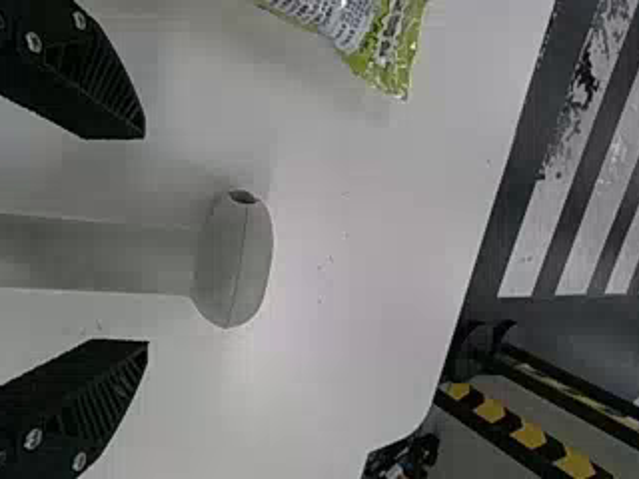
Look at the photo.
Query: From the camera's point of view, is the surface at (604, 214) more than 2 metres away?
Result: Yes
